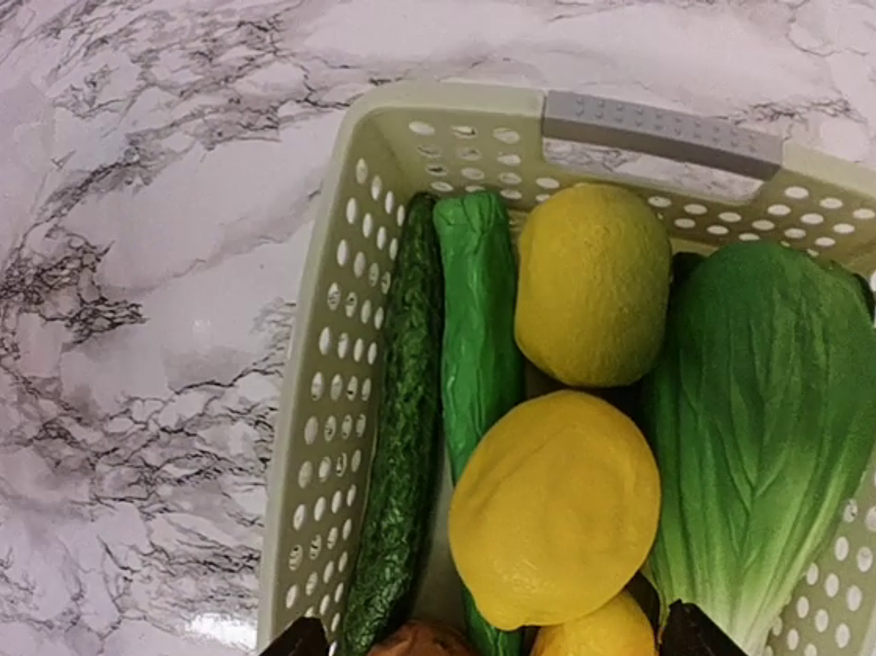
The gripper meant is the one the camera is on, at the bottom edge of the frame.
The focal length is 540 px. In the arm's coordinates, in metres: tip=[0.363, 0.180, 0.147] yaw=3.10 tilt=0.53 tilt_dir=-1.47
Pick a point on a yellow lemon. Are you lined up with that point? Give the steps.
Yellow lemon: at (553, 512)
Going straight down, the gripper lands at: (503, 563)
Gap right in the image ≈ 0.014 m
Gap up in the image ≈ 0.016 m
Image right, in the arm's axes = (cos(yaw), sin(yaw)) = (cos(3.10), sin(3.10)) = (-0.999, 0.042)
Image up, in the arm's axes = (-sin(yaw), cos(yaw)) = (-0.042, -0.999)
Move = gap right * image right + gap up * image up = 0.014 * (-0.999, 0.042) + 0.016 * (-0.042, -0.999) = (-0.015, -0.015) m
Target = tip + move = (0.363, 0.180) + (-0.015, -0.015) = (0.348, 0.165) m
Distance to move = sqrt((-0.015)^2 + (-0.015)^2) = 0.021 m
Lined up (within 0.02 m)? 0.021 >= 0.02, so no
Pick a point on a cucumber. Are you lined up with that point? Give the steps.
Cucumber: at (405, 465)
Going straight down, the gripper lands at: (503, 563)
Gap right in the image ≈ -0.041 m
Gap up in the image ≈ 0.024 m
Image right, in the arm's axes = (cos(yaw), sin(yaw)) = (cos(3.10), sin(3.10)) = (-0.999, 0.042)
Image up, in the arm's axes = (-sin(yaw), cos(yaw)) = (-0.042, -0.999)
Move = gap right * image right + gap up * image up = -0.041 * (-0.999, 0.042) + 0.024 * (-0.042, -0.999) = (0.040, -0.026) m
Target = tip + move = (0.363, 0.180) + (0.040, -0.026) = (0.403, 0.154) m
Distance to move = sqrt(0.040^2 + (-0.026)^2) = 0.048 m
Lined up (within 0.02 m)? 0.048 >= 0.02, so no
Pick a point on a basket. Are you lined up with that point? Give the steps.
Basket: at (450, 140)
Going straight down, the gripper lands at: (503, 563)
Gap right in the image ≈ -0.018 m
Gap up in the image ≈ 0.140 m
Image right, in the arm's axes = (cos(yaw), sin(yaw)) = (cos(3.10), sin(3.10)) = (-0.999, 0.042)
Image up, in the arm's axes = (-sin(yaw), cos(yaw)) = (-0.042, -0.999)
Move = gap right * image right + gap up * image up = -0.018 * (-0.999, 0.042) + 0.140 * (-0.042, -0.999) = (0.012, -0.141) m
Target = tip + move = (0.363, 0.180) + (0.012, -0.141) = (0.375, 0.039) m
Distance to move = sqrt(0.012^2 + (-0.141)^2) = 0.142 m
Lined up (within 0.02 m)? 0.142 >= 0.02, so no
